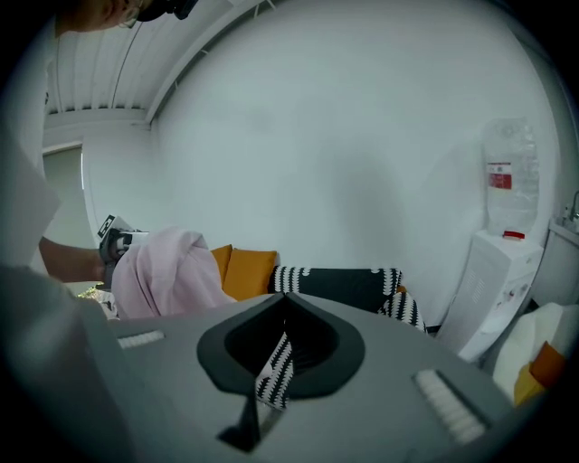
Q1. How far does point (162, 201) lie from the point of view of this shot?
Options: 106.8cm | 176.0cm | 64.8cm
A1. 176.0cm

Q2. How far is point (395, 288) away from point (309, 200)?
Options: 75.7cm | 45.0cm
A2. 75.7cm

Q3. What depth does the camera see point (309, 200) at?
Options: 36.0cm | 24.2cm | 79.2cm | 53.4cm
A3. 79.2cm

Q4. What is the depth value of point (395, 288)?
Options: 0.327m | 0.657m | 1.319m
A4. 0.657m

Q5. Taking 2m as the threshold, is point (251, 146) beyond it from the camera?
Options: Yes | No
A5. No

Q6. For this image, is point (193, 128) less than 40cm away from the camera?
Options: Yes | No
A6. No

